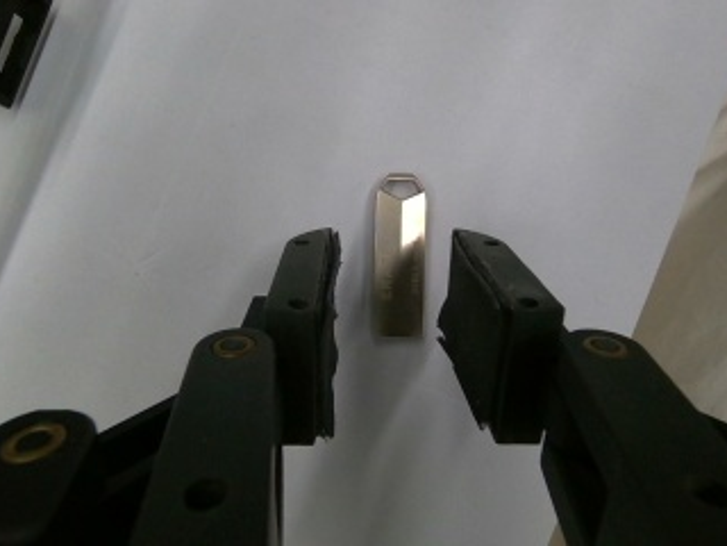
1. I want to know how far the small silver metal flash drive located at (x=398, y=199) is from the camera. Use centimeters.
11.7cm
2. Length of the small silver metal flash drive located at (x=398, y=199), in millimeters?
38mm
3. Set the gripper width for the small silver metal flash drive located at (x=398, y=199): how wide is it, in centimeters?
1.1cm
